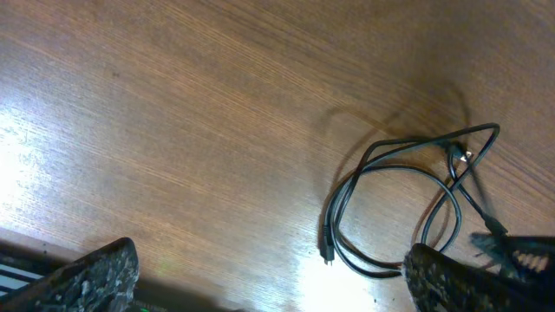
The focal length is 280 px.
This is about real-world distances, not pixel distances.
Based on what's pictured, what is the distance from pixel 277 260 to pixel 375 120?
0.207 meters

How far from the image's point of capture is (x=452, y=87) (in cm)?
32.0

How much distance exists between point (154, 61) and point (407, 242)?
36.9 centimetres

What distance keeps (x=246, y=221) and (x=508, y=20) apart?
14.57 inches

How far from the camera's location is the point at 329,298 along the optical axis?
14.95 inches

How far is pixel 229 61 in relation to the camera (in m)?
0.285

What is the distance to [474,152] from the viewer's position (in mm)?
345

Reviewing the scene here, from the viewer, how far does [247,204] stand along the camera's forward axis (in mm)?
329

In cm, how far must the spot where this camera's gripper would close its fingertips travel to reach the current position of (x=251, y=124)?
22.2

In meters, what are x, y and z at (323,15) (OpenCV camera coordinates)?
(0.046, -0.143, 0.284)

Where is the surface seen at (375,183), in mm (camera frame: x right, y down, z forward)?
(117, 32, 341)

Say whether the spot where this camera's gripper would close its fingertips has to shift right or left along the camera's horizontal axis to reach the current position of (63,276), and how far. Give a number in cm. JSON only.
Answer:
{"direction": "left", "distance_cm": 4.9}

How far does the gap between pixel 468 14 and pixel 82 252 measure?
50.6 cm

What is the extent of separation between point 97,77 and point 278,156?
20.0 centimetres

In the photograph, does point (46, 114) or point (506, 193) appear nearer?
point (46, 114)

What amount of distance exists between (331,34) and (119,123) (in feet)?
0.780

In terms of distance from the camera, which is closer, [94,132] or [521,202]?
[94,132]

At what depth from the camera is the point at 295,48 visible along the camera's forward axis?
28.9 centimetres

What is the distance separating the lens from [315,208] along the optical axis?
0.340 metres

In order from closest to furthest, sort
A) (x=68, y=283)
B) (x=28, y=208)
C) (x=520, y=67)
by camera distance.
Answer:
1. (x=68, y=283)
2. (x=28, y=208)
3. (x=520, y=67)

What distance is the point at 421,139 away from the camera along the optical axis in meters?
0.333

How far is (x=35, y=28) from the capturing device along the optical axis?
258mm

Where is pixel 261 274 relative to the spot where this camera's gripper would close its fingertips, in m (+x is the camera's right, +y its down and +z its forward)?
(-0.020, 0.116, 0.262)

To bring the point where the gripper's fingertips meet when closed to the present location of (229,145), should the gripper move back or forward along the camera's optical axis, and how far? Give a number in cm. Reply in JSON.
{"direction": "forward", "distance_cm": 21.3}

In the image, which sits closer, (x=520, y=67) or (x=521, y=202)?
(x=520, y=67)

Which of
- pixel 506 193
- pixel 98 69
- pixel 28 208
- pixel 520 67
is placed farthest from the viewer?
pixel 506 193

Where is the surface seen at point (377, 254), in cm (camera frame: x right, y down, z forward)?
(13.1, 12.9, 36.9)
